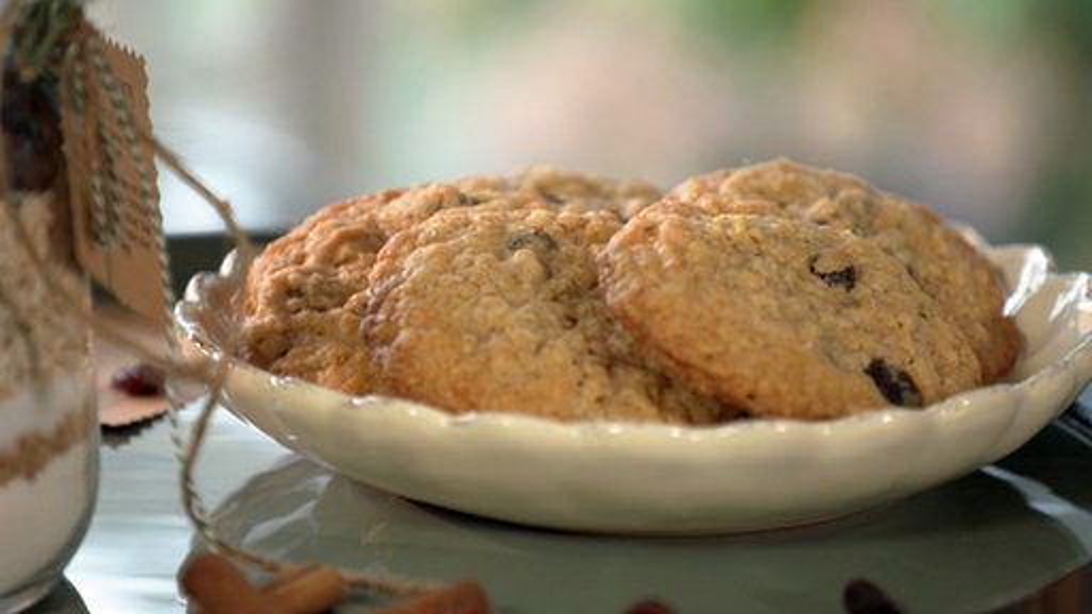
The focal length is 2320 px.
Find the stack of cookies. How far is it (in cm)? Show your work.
Location: (630, 301)
Opposite edges: (239, 295), (1001, 301)
Span in the image = √((1001 − 239)² + (301 − 295)²) = 762 px
Physical span ≈ 15.2 cm
Distance = focal length × physical span / span in the image = 2320 × 15.2 / 762 = 46.3 cm
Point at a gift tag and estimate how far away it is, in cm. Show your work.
Location: (114, 173)
Opposite edges: (88, 26), (137, 312)
Span in the image = √((137 − 88)² + (312 − 26)²) = 290 px
Physical span ≈ 5.1 cm
Distance = focal length × physical span / span in the image = 2320 × 5.1 / 290 = 40.8 cm
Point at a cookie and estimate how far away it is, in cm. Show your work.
Location: (344, 256)
Opposite edges: (242, 346), (643, 184)
Span in the image = √((643 − 242)² + (346 − 184)²) = 432 px
Physical span ≈ 9.2 cm
Distance = focal length × physical span / span in the image = 2320 × 9.2 / 432 = 49.4 cm
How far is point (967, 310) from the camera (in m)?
0.513
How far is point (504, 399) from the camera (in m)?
0.439
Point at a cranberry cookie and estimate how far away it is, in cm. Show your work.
Location: (783, 314)
Opposite edges: (600, 259), (980, 374)
Span in the image = √((980 − 600)² + (374 − 259)²) = 397 px
Physical span ≈ 7.8 cm
Distance = focal length × physical span / span in the image = 2320 × 7.8 / 397 = 45.6 cm
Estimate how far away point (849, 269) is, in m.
0.475
